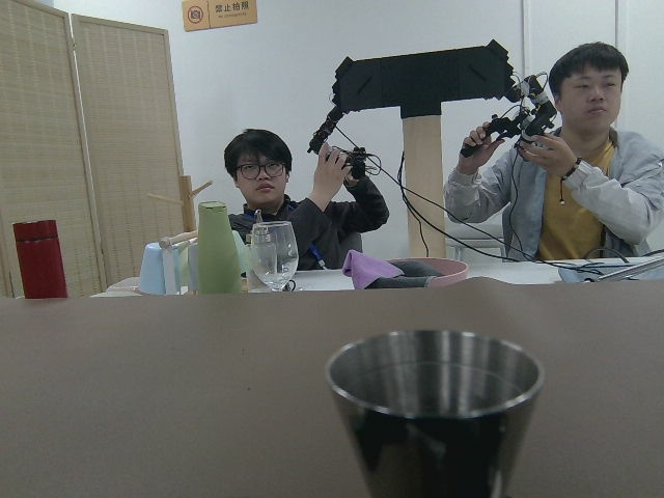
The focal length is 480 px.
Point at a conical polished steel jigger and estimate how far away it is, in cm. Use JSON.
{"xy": [434, 404], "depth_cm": 12.3}
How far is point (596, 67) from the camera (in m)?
1.272
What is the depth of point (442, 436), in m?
0.087
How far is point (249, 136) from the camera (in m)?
1.482
